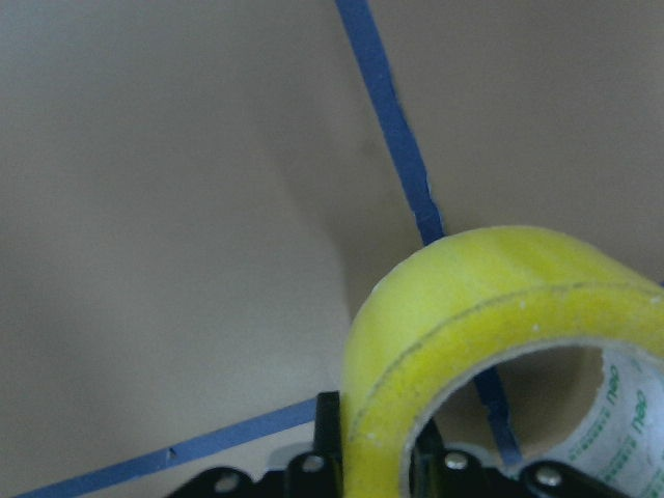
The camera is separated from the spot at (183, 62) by 17.1 cm.
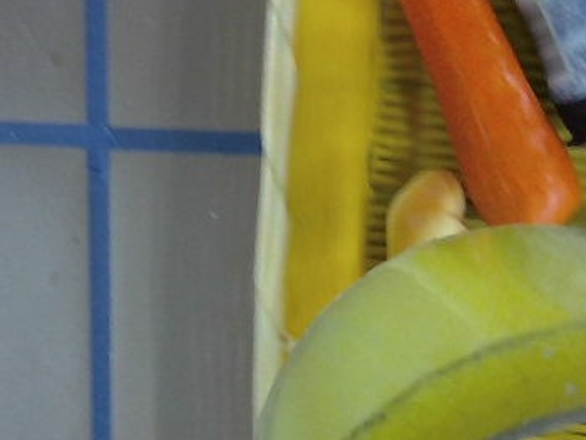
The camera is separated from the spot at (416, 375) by 11.5 cm.
